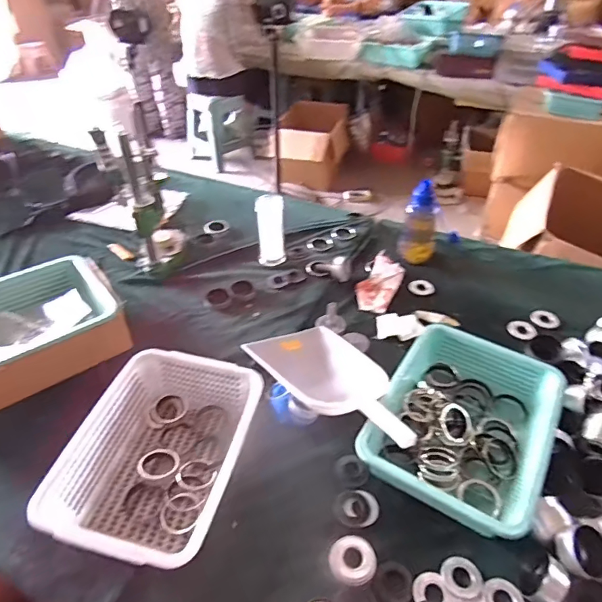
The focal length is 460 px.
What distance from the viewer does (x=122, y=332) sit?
945 millimetres

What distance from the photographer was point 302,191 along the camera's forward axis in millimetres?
2602

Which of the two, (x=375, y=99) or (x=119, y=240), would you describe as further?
(x=375, y=99)

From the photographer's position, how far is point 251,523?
73.8cm

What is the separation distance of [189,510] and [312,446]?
0.772ft

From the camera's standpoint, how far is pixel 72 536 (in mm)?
633

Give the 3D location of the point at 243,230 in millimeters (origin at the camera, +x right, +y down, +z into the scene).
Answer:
(-167, -204, 1320)

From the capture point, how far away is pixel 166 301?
44.97 inches

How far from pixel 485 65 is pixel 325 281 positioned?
166.3 centimetres

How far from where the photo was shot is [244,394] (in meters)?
0.86

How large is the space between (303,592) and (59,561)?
37.8cm

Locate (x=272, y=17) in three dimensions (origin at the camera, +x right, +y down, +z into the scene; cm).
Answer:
(-11.9, -117.8, 190.3)

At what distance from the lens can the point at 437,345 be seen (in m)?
0.96

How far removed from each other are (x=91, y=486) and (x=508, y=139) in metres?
2.04

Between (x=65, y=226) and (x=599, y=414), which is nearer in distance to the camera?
(x=599, y=414)

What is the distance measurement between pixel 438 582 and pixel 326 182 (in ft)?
7.20

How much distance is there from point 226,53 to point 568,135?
5.266ft

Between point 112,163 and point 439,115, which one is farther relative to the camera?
point 439,115

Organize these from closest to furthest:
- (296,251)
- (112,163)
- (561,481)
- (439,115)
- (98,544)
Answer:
(98,544), (561,481), (112,163), (296,251), (439,115)

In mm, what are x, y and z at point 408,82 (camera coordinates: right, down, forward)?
(574, -1164, 2438)

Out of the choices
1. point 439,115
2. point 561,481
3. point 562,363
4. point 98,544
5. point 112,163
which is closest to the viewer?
point 98,544

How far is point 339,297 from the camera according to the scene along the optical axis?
1.16m

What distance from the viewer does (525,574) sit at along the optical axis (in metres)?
0.67
